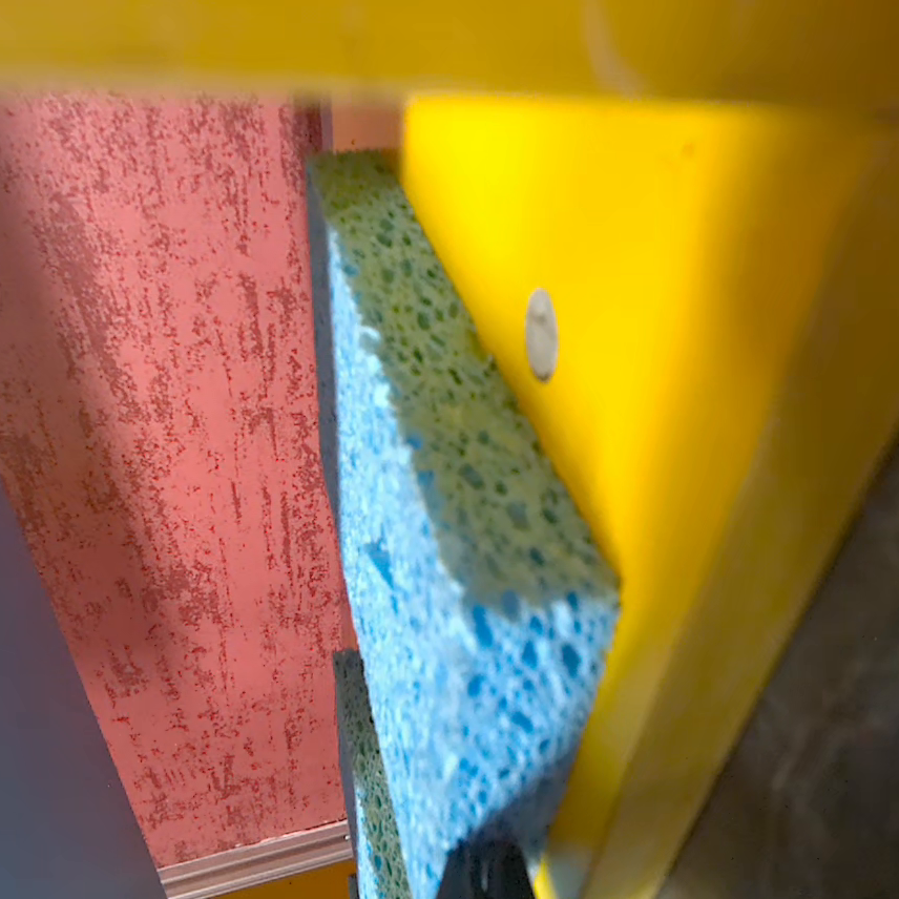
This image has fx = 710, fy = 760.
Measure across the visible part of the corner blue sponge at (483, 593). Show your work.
Actual span: about 10.0 cm
Edge pixels: (407, 202), (534, 853)
Apparent span = sqrt((534 - 407)^2 + (853 - 202)^2) = 663 px
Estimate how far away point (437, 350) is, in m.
0.096
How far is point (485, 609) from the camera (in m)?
0.065
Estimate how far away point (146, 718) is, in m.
0.605
